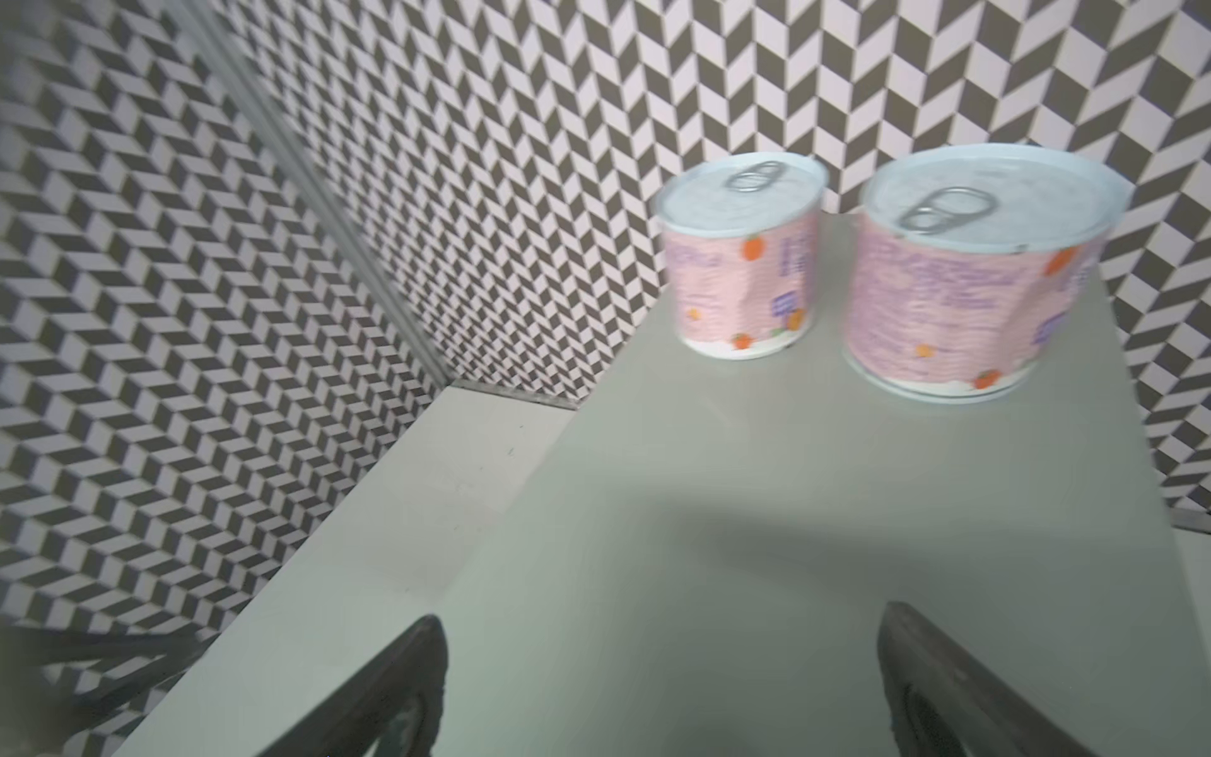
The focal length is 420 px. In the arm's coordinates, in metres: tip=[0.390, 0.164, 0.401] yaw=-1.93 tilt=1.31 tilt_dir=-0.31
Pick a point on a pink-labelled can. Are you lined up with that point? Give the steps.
Pink-labelled can: pixel (738, 211)
Going straight down, the gripper lands at: (669, 689)
Gap right in the picture ≈ 0.045 m
Gap up in the picture ≈ 0.141 m
Picture right, in the arm's axes = (cos(yaw), sin(yaw)) = (cos(-1.93), sin(-1.93)) = (-0.352, -0.936)
Picture up, in the arm's axes = (-sin(yaw), cos(yaw)) = (0.936, -0.352)
Move = gap right × picture right + gap up × picture up = 0.045 × (-0.352, -0.936) + 0.141 × (0.936, -0.352) = (0.116, -0.092) m
Goal = tip + move = (0.390, 0.164) + (0.116, -0.092) = (0.506, 0.072) m
Distance to move = √(0.116² + (-0.092)²) = 0.148 m
Lined up (within 0.02 m)? 0.148 ≥ 0.02, so no
